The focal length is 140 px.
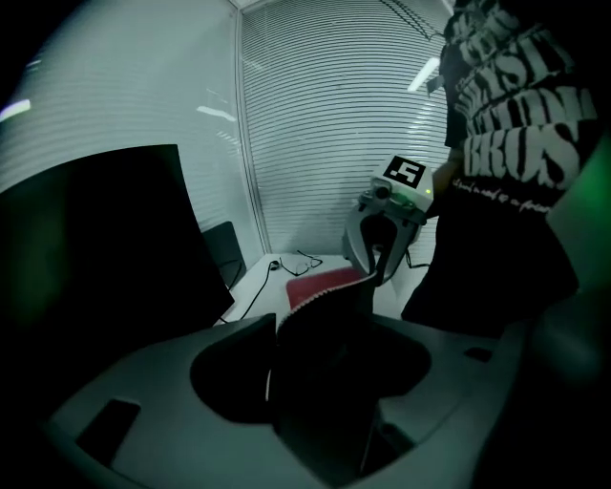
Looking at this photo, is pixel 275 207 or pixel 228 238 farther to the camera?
pixel 275 207

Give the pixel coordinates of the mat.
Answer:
[330,315]

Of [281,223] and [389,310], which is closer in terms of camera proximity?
[389,310]

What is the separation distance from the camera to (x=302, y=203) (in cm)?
69.3

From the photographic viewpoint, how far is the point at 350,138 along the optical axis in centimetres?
52.5

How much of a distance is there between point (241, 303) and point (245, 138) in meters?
0.747

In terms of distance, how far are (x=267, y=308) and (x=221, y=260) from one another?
23.1 centimetres

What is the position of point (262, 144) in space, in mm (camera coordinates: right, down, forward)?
(-224, -482, 606)

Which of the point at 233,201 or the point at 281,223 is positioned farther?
the point at 281,223

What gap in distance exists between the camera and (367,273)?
0.139m

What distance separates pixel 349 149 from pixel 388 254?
58.7cm

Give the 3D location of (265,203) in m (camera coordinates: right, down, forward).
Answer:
(-0.223, -0.208, 0.732)

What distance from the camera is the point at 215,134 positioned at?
44.3 centimetres

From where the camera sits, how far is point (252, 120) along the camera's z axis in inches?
22.01

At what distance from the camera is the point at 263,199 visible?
72.4 cm

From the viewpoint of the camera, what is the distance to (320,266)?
2.041 feet

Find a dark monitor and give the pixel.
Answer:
(95, 258)

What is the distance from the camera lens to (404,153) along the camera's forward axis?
0.501 m

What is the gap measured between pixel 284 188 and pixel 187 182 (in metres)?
0.422
